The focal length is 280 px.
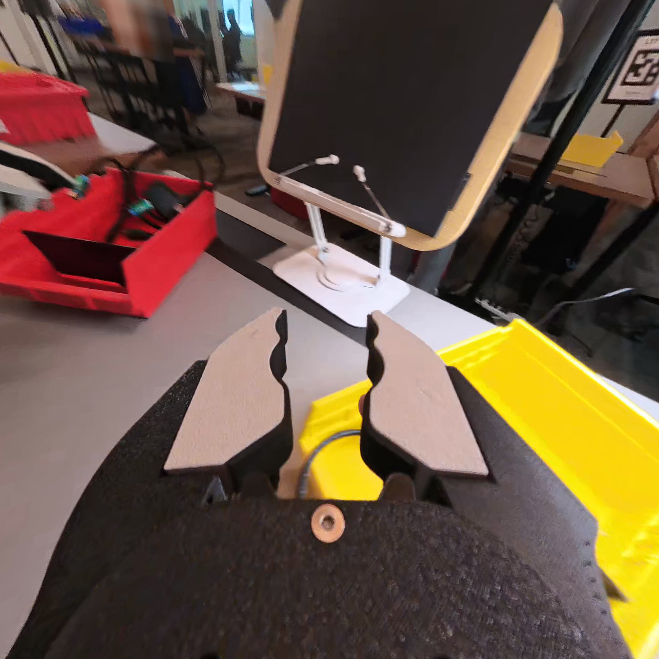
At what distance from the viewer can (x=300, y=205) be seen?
211.5 cm

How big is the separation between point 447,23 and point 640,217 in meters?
1.639

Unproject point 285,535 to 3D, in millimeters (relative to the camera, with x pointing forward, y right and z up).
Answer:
(48, -8, -35)

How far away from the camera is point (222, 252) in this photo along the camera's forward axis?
556 millimetres

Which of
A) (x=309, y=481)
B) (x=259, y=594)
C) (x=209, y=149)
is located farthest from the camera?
(x=209, y=149)

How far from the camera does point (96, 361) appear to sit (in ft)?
1.183

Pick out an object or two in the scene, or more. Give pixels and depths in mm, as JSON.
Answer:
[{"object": "yellow bin", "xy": [534, 374], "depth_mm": 328}]

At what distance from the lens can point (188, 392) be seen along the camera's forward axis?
80 millimetres

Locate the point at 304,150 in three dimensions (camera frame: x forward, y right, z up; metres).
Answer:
(0.394, -0.036, 0.255)

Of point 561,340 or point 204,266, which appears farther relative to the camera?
point 561,340

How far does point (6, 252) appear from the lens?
38.7 centimetres

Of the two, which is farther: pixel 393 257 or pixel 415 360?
pixel 393 257

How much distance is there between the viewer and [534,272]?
1937 mm

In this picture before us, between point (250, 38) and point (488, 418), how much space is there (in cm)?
665.6

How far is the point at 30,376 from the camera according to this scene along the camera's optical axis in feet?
1.112

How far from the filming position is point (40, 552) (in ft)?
0.760

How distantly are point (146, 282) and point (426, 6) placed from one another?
45.8 centimetres

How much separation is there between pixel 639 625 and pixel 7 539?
463mm
